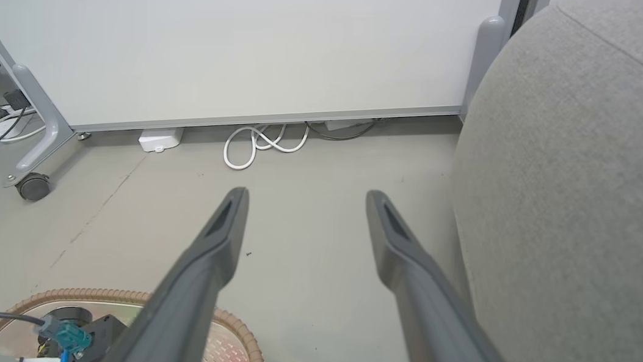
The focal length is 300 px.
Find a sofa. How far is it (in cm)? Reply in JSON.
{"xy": [593, 208], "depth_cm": 13.7}
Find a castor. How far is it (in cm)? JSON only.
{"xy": [33, 186], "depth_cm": 64.7}
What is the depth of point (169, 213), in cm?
58.2
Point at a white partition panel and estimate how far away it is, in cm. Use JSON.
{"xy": [226, 38], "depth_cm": 54.6}
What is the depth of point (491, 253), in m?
0.23
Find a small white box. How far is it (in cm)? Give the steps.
Location: (160, 140)
Opposite edges: (138, 141), (181, 139)
Apparent span = √((181 - 138)² + (141 - 139)²) = 43 px
Physical span ≈ 10.0 cm
Distance from the camera = focal length × physical span / apparent span = 300 × 10.0 / 43 = 69.8 cm
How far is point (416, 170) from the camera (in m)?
0.59
